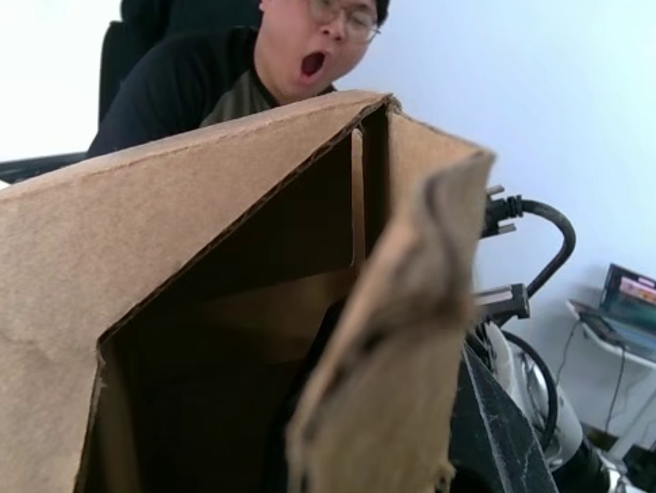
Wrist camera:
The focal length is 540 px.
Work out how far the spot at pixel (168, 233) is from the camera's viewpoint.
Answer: 6.0 cm
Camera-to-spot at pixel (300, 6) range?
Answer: 83.2 cm
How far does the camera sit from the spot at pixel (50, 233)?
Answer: 6.1 cm
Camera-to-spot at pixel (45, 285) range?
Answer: 6.0 cm
